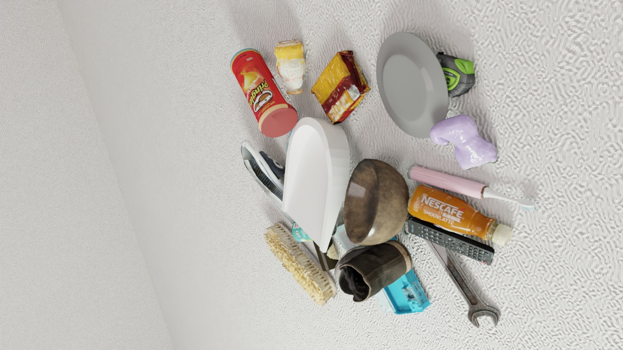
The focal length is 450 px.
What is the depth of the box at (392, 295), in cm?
97.3
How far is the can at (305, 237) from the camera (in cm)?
103.9
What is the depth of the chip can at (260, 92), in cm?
99.1
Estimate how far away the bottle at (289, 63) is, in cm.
93.9
